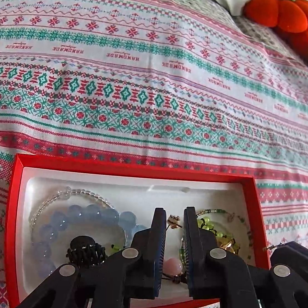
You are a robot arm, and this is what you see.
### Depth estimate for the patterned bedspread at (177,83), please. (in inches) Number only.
9.5

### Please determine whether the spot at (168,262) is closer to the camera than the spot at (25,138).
Yep.

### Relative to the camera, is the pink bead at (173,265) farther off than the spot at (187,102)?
Nope.

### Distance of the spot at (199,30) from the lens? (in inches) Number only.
11.2

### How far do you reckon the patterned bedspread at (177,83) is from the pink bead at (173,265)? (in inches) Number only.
8.0

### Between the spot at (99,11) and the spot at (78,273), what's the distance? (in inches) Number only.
12.2

